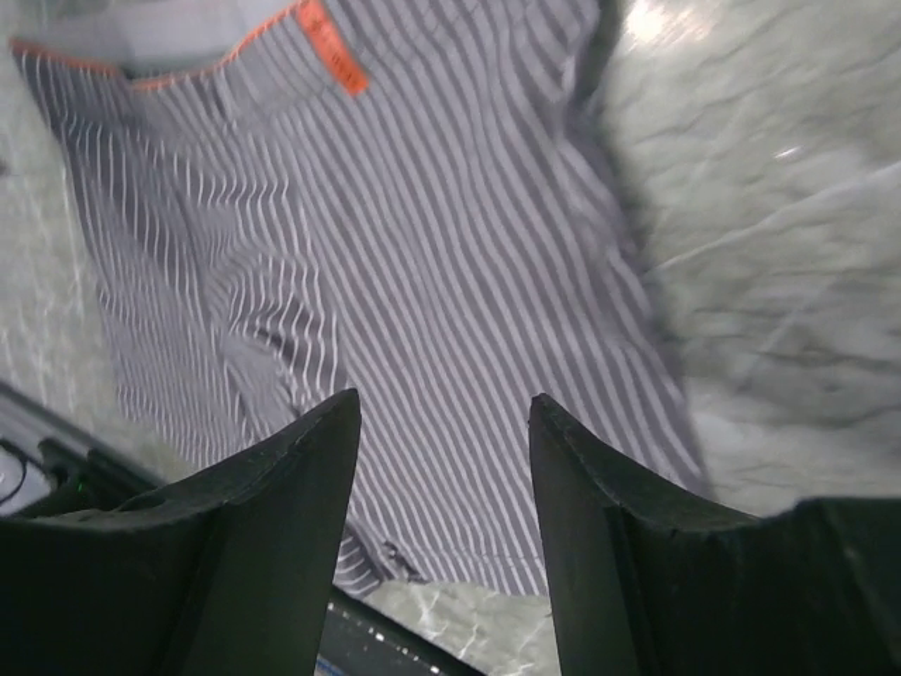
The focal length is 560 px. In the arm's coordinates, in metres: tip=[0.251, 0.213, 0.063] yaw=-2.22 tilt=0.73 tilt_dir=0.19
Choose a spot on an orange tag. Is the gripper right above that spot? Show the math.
Orange tag: at (352, 80)
Where the gripper would land: (531, 339)
Offset right in the picture ≈ -0.072 m
Offset up in the picture ≈ 0.081 m
Picture right, in the arm's axes = (cos(yaw), sin(yaw)) = (cos(-2.22), sin(-2.22)) = (-0.605, -0.797)
Picture up, in the arm's axes = (-sin(yaw), cos(yaw)) = (0.797, -0.605)
Move = offset right × picture right + offset up × picture up = -0.072 × (-0.605, -0.797) + 0.081 × (0.797, -0.605) = (0.108, 0.008) m
Target = tip + move = (0.251, 0.213) + (0.108, 0.008) = (0.359, 0.221) m
Distance to move = √(0.108² + 0.008²) = 0.108 m
Lined up (within 0.02 m)? 0.108 ≥ 0.02, so no
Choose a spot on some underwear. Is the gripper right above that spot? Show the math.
Underwear: at (361, 197)
Where the gripper would land: (531, 339)
Offset right in the picture ≈ -0.073 m
Offset up in the picture ≈ 0.041 m
Picture right, in the arm's axes = (cos(yaw), sin(yaw)) = (cos(-2.22), sin(-2.22)) = (-0.605, -0.797)
Picture up, in the arm's axes = (-sin(yaw), cos(yaw)) = (0.797, -0.605)
Move = offset right × picture right + offset up × picture up = -0.073 × (-0.605, -0.797) + 0.041 × (0.797, -0.605) = (0.077, 0.033) m
Target = tip + move = (0.251, 0.213) + (0.077, 0.033) = (0.328, 0.246) m
Distance to move = √(0.077² + 0.033²) = 0.084 m
Lined up (within 0.02 m)? 0.084 ≥ 0.02, so no
